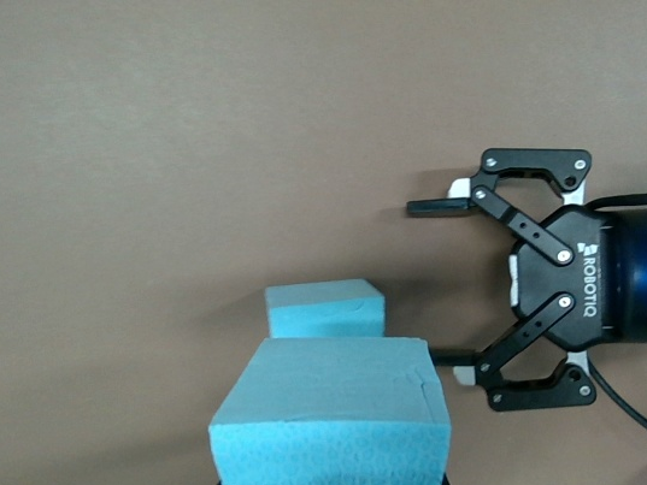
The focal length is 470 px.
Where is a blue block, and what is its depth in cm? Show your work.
Position in the image: (331, 307)
Endpoints: (268, 309), (385, 307)
Size in pixels = sqrt((385 - 268)**2 + (309 - 307)**2) = 117 px
Actual size ~ 6.2 cm
Distance from the camera = focal length * actual size / size in pixels = 470 * 6.2 / 117 = 24.9 cm
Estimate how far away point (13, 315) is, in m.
0.260
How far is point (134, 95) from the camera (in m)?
0.251
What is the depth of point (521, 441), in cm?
36.0
